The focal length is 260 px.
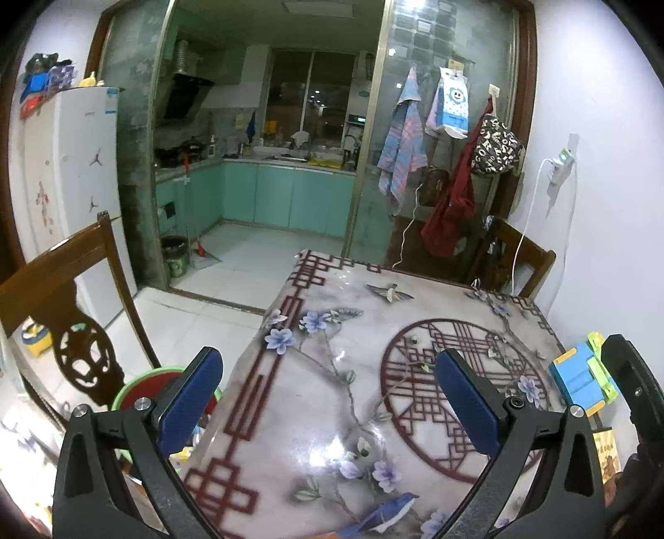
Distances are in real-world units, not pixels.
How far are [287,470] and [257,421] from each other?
8.9cm

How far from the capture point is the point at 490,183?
3.404ft

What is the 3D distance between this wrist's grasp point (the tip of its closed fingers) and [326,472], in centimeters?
27.0

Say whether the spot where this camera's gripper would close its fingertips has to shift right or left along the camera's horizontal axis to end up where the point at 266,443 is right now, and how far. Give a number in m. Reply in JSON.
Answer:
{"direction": "left", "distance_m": 0.085}

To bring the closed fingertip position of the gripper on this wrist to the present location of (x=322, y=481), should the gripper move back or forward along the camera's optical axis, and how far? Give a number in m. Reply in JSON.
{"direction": "forward", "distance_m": 0.121}

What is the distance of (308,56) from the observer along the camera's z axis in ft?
7.478

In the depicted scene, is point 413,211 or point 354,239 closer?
point 413,211

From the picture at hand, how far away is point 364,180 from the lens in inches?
44.65

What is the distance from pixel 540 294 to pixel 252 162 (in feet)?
8.789

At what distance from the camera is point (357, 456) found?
291 millimetres

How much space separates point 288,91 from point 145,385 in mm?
3267

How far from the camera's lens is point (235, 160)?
96.67 inches

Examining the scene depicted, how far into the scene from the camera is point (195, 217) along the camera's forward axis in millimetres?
2213

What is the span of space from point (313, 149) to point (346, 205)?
2.889ft

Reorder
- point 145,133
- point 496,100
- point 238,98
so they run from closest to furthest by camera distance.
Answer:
point 496,100, point 145,133, point 238,98

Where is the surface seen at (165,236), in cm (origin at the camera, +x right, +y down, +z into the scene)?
(-133.0, -29.5, 177.9)

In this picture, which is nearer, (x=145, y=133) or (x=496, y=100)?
(x=496, y=100)

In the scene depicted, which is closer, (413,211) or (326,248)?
(413,211)

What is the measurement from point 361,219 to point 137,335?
1.091 meters

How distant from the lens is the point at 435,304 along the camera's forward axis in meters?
0.654

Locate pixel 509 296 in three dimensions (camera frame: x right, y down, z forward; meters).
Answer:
(0.673, 0.088, 0.762)

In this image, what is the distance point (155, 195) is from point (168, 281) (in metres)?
0.658

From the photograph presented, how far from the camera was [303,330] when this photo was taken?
1.659ft

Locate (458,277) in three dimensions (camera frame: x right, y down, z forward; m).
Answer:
(0.728, 0.029, 1.285)

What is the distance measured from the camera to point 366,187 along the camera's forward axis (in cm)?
115.6

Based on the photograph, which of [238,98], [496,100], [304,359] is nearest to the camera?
[304,359]

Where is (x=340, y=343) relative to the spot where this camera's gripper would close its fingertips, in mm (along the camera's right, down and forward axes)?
(27, 105, 359)
